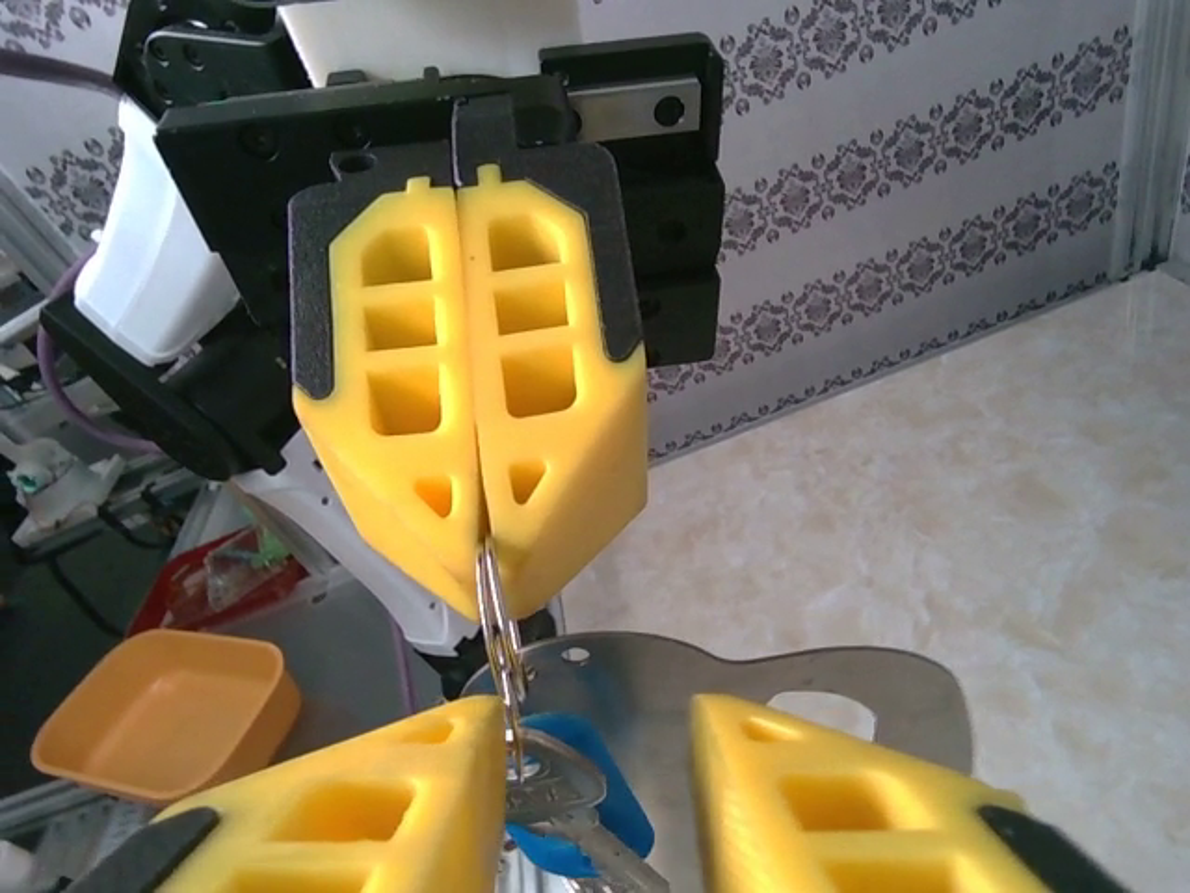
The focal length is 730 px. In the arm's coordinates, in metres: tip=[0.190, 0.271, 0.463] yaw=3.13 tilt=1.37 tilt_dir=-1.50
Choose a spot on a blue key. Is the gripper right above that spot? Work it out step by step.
Blue key: pixel (623, 813)
Going straight down, the gripper lands: below the picture
Error right in the picture ≈ -0.006 m
Error up in the picture ≈ 0.002 m
Picture right, in the arm's axes = (cos(yaw), sin(yaw)) = (cos(3.13), sin(3.13)) = (-1.000, 0.012)
Picture up, in the arm's axes = (-sin(yaw), cos(yaw)) = (-0.012, -1.000)
Move = error right × picture right + error up × picture up = -0.006 × (-1.000, 0.012) + 0.002 × (-0.012, -1.000) = (0.006, -0.002) m
Goal = tip + move = (0.190, 0.271) + (0.006, -0.002) = (0.196, 0.269) m
Distance to move = √(0.006² + (-0.002)²) = 0.006 m
Lined up (within 0.02 m)? 0.006 < 0.02, so yes
